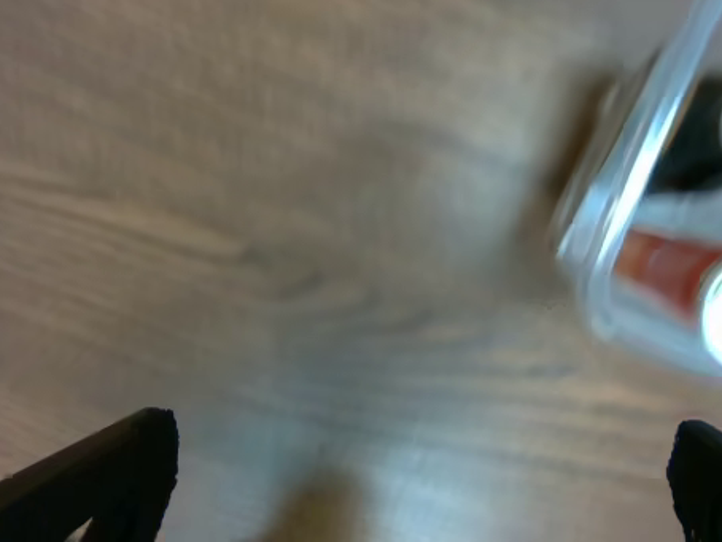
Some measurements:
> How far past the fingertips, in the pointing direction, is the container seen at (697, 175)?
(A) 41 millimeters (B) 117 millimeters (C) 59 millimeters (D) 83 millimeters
B
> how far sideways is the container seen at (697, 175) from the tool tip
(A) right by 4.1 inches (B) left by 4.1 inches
A
